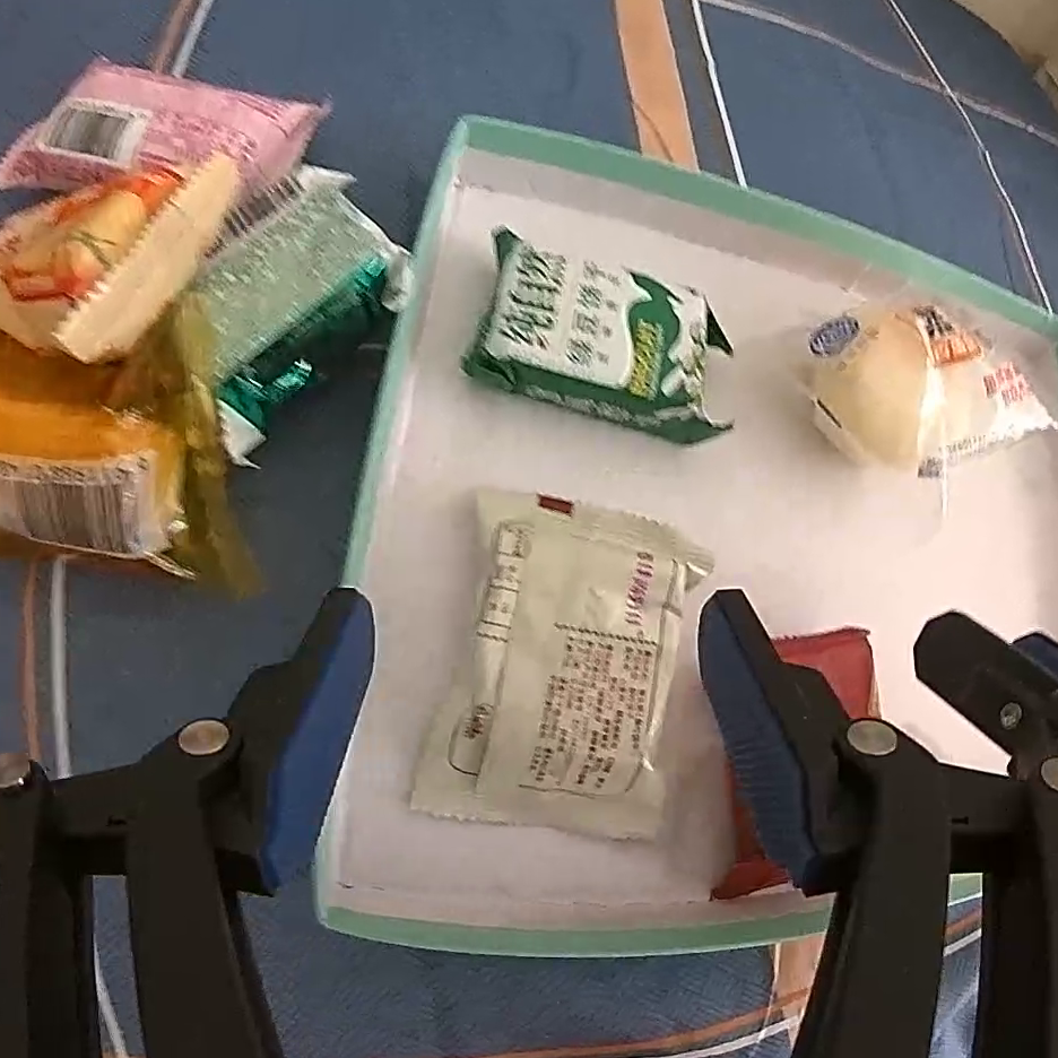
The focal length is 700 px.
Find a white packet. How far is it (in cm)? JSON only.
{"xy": [567, 667], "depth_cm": 16.1}
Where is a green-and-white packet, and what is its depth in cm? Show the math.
Location: (596, 348)
Edges: (489, 305), (705, 372)
Apparent span = √((705 − 489)² + (372 − 305)²) = 226 px
Physical span ≈ 6.3 cm
Depth = focal length × physical span ÷ apparent span = 700 × 6.3 ÷ 226 = 19.5 cm
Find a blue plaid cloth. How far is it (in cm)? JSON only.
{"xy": [421, 10], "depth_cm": 26.4}
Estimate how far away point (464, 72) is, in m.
0.253
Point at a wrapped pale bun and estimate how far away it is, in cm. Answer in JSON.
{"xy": [905, 373], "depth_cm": 18.9}
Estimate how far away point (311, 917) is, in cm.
13.8
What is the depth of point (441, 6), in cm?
26.8
